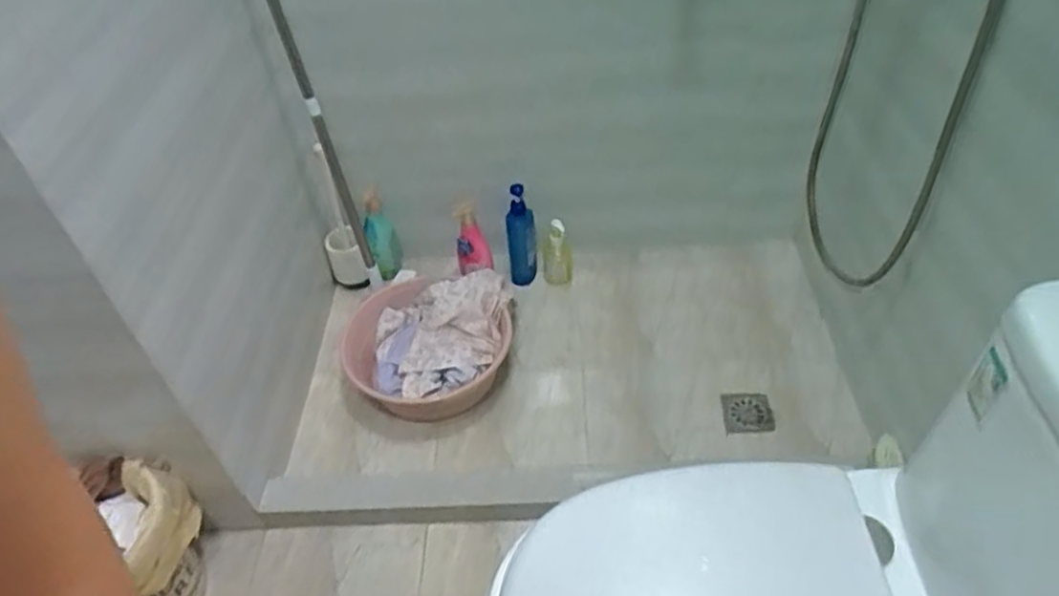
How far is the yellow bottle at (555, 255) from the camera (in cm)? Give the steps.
Edge pixels: (556, 218), (559, 285)
True size ≈ 16.2 cm
Size in pixels = √((559 − 556)² + (285 − 218)²) = 67 px
Focal length ≈ 730 px
Distance from the camera = focal length × true size ÷ size in pixels = 730 × 16.2 ÷ 67 = 176.5 cm
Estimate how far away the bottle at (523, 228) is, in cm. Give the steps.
Edge pixels: (517, 183), (525, 286)
True size ≈ 24.5 cm
Size in pixels = √((525 − 517)² + (286 − 183)²) = 103 px
Distance from the camera = focal length × true size ÷ size in pixels = 730 × 24.5 ÷ 103 = 173.6 cm
